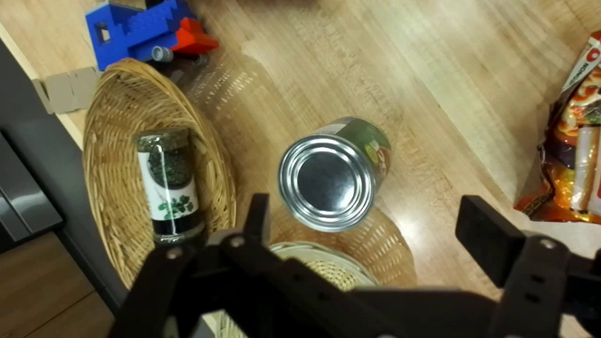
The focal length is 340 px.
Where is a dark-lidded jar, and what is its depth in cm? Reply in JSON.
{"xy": [163, 144], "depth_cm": 30.3}
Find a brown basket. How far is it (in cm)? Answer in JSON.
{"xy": [141, 103], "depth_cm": 32.5}
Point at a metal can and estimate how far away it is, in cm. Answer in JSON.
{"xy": [335, 165], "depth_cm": 21.0}
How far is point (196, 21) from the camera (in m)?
0.286
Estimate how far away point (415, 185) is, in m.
0.274
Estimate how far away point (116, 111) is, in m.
0.324
